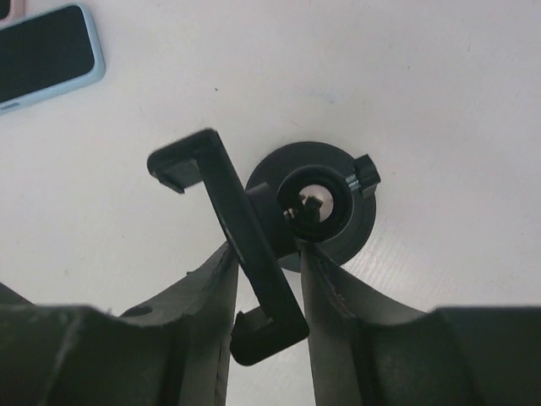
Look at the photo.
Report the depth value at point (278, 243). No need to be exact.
10 centimetres.
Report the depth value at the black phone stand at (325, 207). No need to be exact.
11 centimetres.
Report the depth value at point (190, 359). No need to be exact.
7 centimetres.
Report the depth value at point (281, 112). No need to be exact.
29 centimetres.
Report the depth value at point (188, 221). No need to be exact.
30 centimetres.
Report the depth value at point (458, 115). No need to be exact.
28 centimetres.
